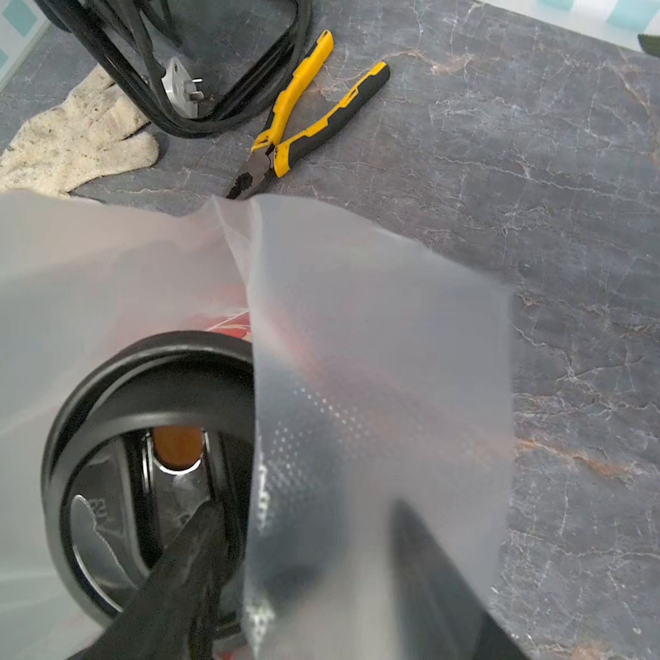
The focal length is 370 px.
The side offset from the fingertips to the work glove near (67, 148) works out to 0.24 meters to the left.
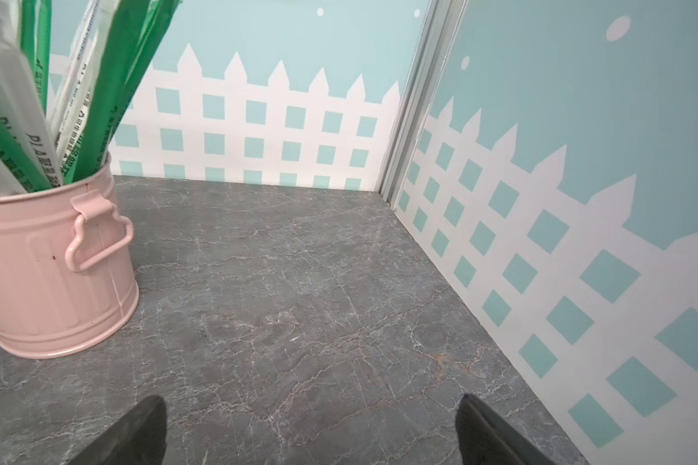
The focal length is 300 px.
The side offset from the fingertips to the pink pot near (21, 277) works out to 0.16 meters to the left.
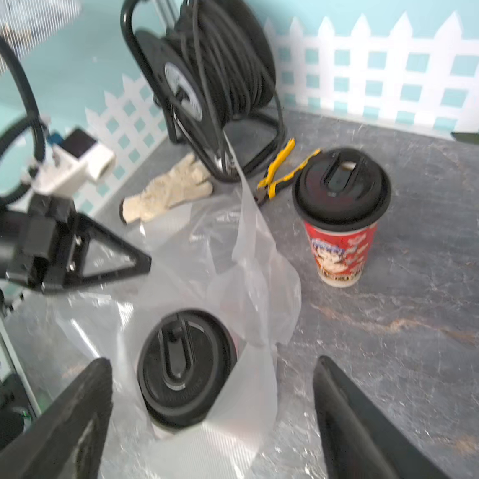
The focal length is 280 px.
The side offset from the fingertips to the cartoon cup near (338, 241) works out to 0.13 meters to the right.
